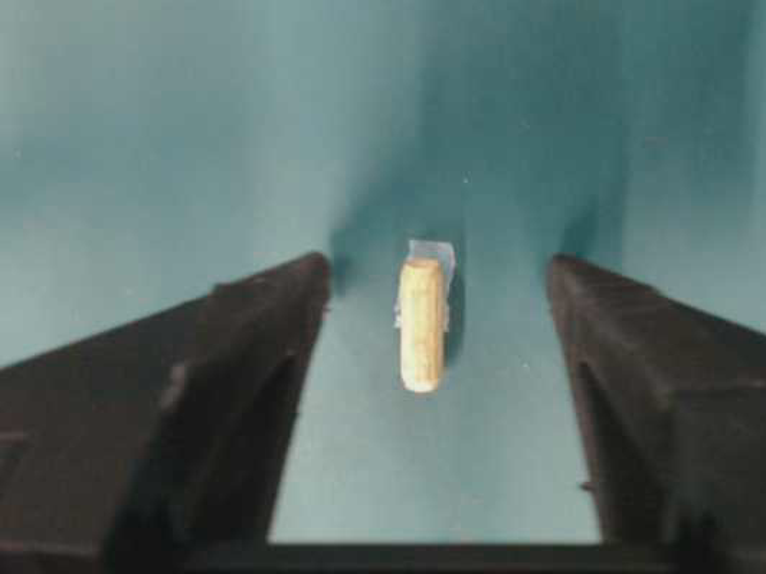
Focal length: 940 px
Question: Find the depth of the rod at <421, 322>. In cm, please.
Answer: 17.4 centimeters.

